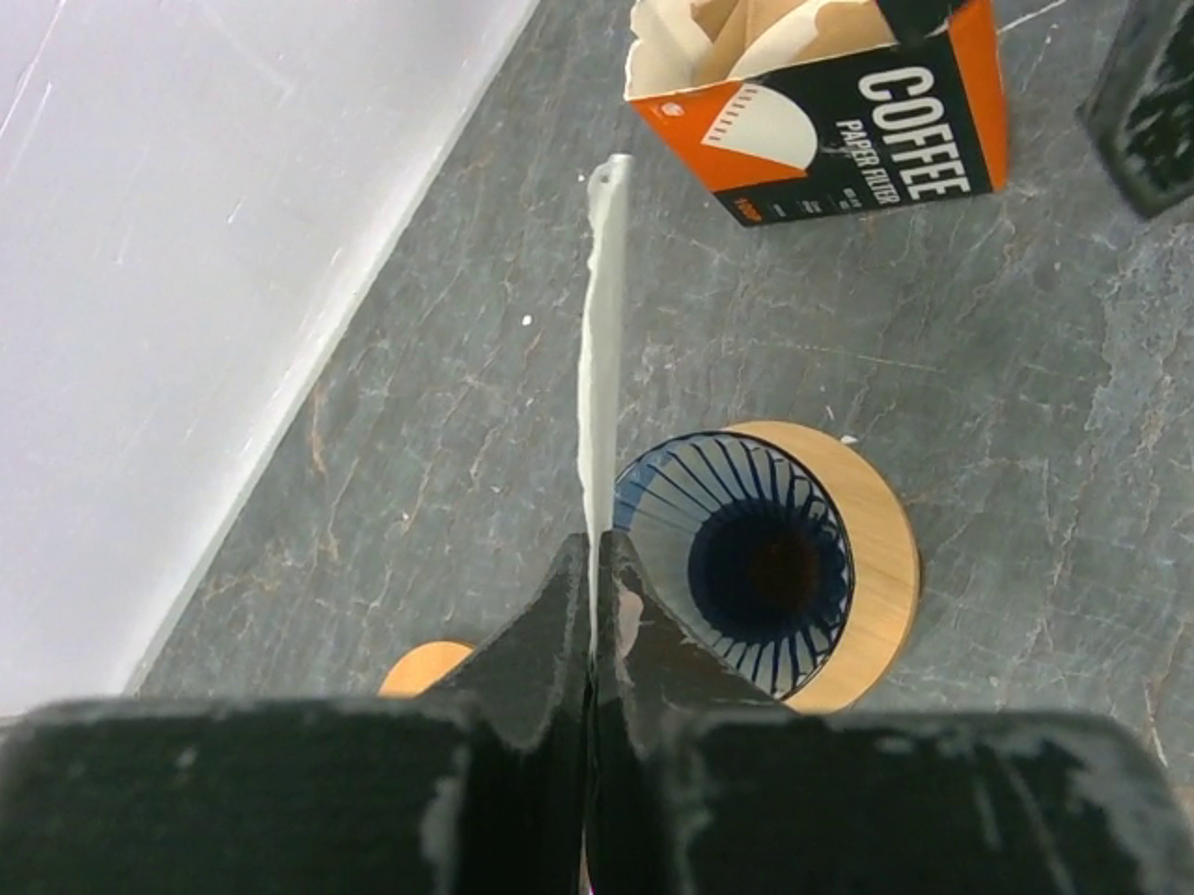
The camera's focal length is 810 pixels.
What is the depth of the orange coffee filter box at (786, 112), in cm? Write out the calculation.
Real size ≈ 15.3 cm
Endpoints: (640, 112), (1004, 112)
Size in pixels = 1004 − 640 = 364 px
Distance = focal length × real size ÷ size in pixels = 810 × 15.3 ÷ 364 = 34.0 cm
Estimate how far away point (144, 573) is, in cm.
66.2
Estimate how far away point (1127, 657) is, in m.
0.328
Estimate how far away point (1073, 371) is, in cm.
35.6
